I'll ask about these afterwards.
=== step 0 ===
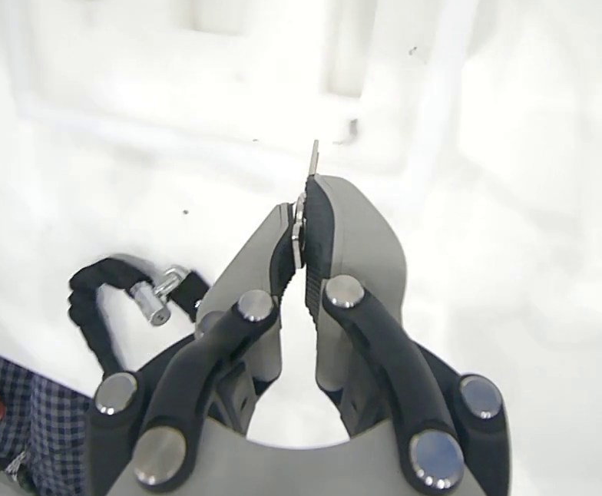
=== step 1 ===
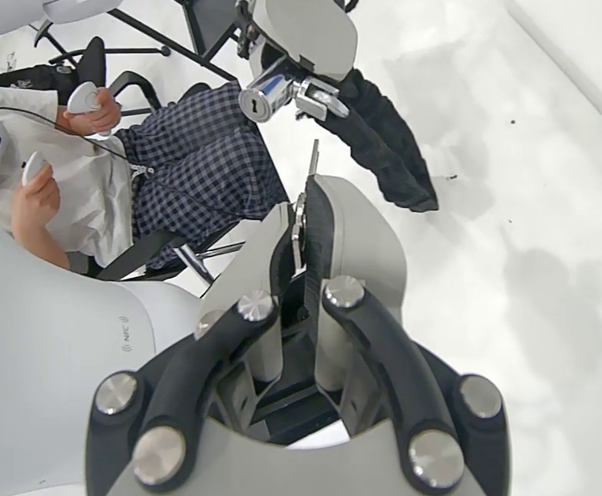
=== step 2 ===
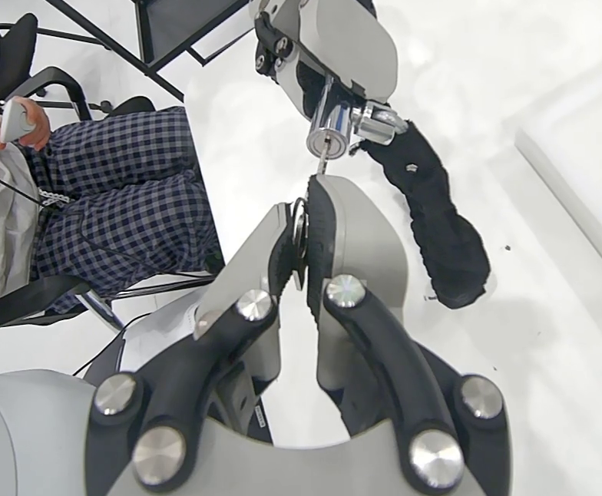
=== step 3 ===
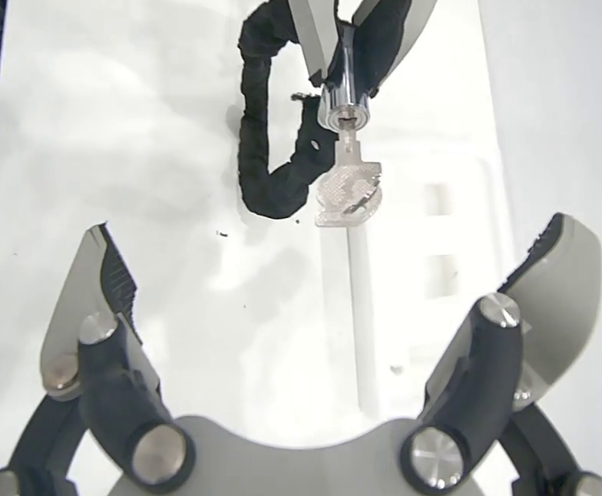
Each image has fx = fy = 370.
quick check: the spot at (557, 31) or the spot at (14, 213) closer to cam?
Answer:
the spot at (14, 213)
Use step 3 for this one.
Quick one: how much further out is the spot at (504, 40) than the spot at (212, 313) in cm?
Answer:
around 89.9 cm
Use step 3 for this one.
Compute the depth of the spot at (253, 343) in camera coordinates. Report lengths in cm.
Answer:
around 39.3 cm
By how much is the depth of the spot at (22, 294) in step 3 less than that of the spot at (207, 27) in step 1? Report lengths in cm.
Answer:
80.7 cm
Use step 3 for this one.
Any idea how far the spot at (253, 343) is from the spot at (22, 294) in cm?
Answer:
around 21.6 cm
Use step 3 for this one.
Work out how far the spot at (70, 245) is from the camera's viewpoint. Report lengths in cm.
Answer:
around 34.4 cm
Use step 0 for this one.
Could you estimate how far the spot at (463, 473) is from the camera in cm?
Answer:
around 5.9 cm
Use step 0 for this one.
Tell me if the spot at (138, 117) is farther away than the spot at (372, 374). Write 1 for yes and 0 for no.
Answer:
1
